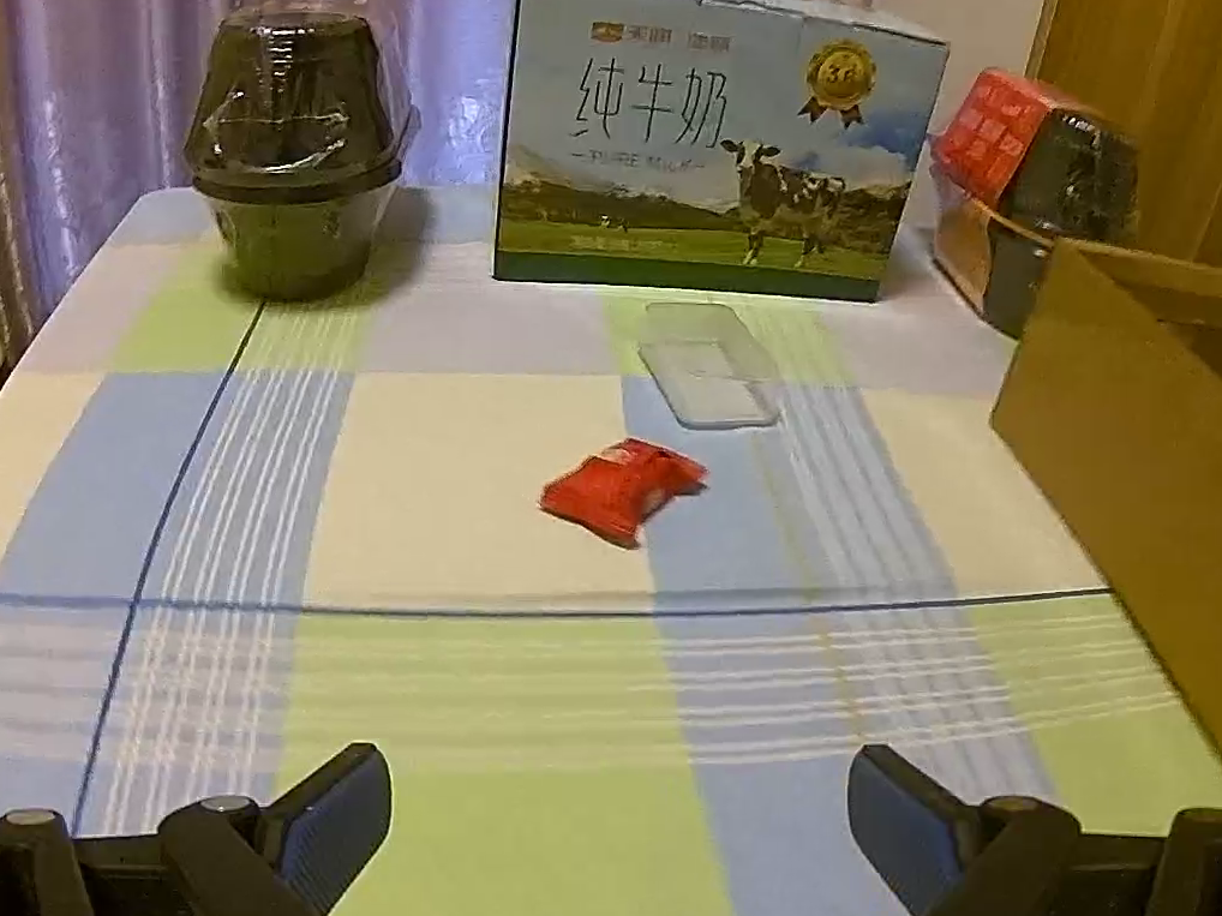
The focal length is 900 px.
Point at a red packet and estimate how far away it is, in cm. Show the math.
Location: (626, 488)
Edge pixels: (594, 455), (650, 520)
Apparent size = √((650 − 594)² + (520 − 455)²) = 86 px
Physical size ≈ 3.8 cm
Distance from the camera = focal length × physical size ÷ apparent size = 900 × 3.8 ÷ 86 = 39.8 cm
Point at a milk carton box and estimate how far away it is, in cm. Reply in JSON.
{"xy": [710, 137], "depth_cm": 50.9}
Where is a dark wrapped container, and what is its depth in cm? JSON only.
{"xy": [297, 137], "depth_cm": 42.4}
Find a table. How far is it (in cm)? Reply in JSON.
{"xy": [517, 836], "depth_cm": 28.1}
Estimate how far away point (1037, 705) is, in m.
0.354
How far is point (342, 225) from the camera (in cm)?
47.7
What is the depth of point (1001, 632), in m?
0.384
